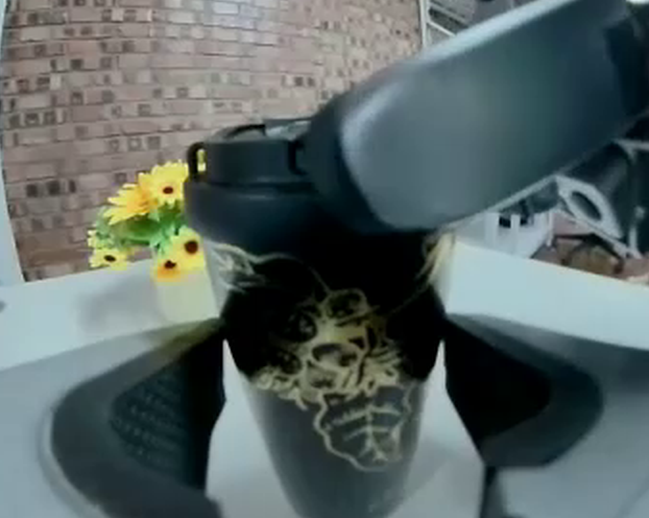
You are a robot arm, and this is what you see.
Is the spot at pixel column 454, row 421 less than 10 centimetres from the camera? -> no
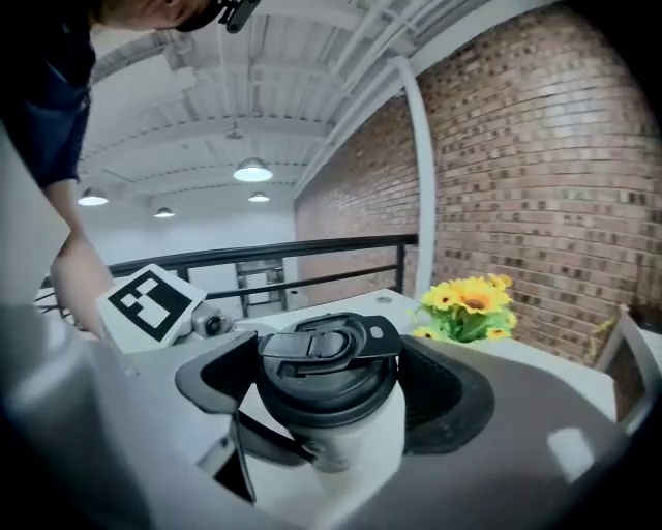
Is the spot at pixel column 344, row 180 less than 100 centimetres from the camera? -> no
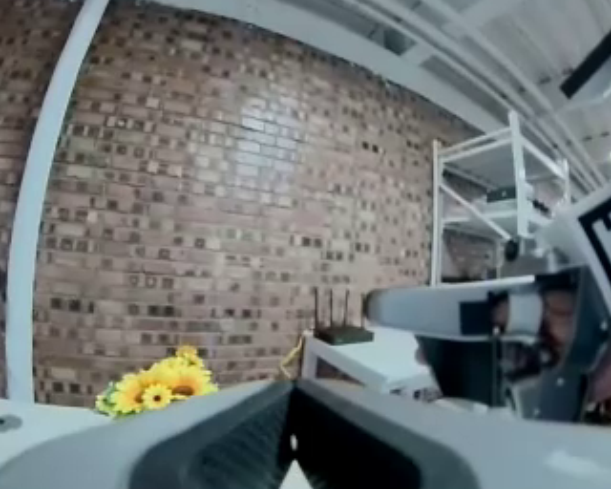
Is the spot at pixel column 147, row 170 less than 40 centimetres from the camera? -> no
